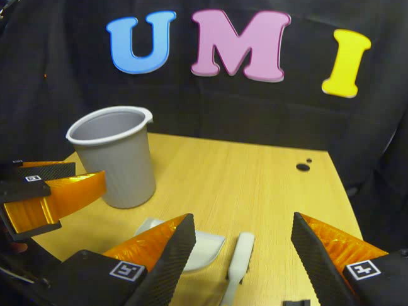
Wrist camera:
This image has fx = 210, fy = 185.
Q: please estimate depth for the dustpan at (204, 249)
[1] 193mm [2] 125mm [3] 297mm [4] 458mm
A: [3] 297mm
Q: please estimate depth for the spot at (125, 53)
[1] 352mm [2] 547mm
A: [2] 547mm
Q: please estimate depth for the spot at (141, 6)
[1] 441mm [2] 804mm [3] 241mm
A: [1] 441mm
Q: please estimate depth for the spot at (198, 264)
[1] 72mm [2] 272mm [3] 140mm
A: [2] 272mm
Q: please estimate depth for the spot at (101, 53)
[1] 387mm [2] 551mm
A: [2] 551mm
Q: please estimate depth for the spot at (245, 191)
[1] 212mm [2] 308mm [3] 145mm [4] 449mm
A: [4] 449mm
